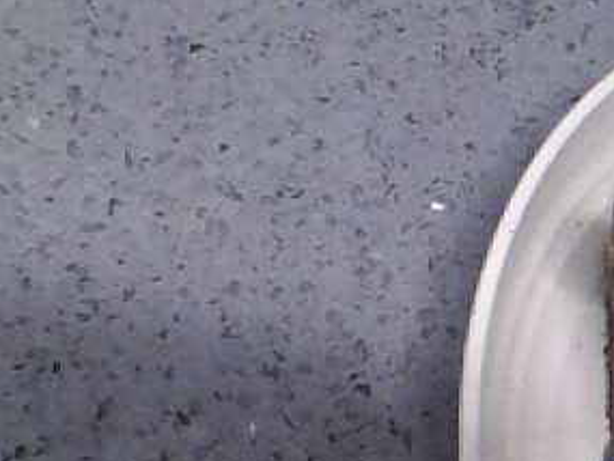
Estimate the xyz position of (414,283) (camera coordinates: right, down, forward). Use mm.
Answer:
(21, 10, 203)

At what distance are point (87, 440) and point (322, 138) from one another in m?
0.07

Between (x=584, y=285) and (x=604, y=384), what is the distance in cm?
2.0

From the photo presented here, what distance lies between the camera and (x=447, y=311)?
7.99 inches

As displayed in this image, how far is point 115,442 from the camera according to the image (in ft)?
0.59

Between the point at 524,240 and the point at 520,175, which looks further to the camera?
the point at 520,175

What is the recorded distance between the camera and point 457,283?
20.6 centimetres

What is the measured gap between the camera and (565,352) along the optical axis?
0.664ft

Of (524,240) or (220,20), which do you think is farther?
(220,20)

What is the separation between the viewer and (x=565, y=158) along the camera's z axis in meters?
0.19

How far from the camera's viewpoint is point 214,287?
19.4cm

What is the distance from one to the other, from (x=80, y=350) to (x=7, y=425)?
0.056 ft

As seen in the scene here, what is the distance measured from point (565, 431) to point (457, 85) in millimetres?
75

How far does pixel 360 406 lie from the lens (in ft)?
0.63

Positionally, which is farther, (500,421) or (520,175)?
(520,175)

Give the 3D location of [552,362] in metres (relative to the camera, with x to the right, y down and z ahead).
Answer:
(0.048, 0.026, 0.201)

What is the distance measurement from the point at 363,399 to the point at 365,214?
0.04 m

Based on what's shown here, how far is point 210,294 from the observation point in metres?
0.19

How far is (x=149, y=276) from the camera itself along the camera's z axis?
192mm

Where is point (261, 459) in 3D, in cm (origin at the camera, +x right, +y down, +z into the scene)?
(-0.8, 4.0, 18.5)

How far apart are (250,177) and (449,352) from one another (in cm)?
5.0
